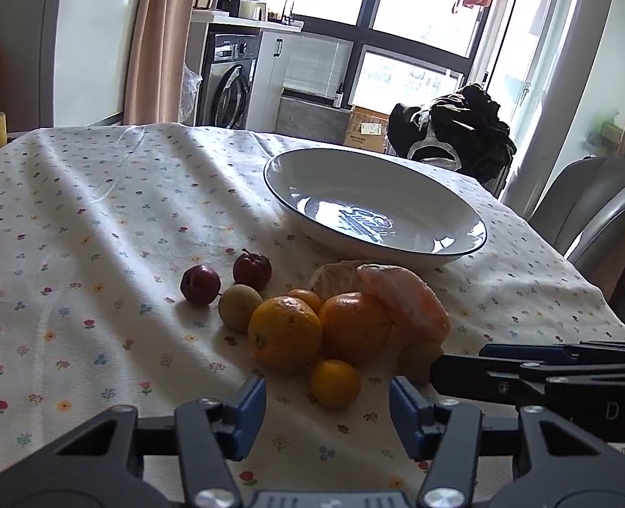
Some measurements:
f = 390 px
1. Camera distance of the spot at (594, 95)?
102.1 centimeters.
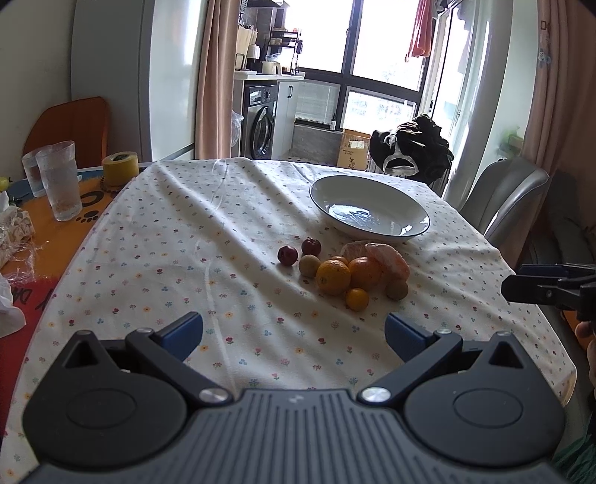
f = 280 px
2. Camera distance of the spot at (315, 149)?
286.2 centimeters.
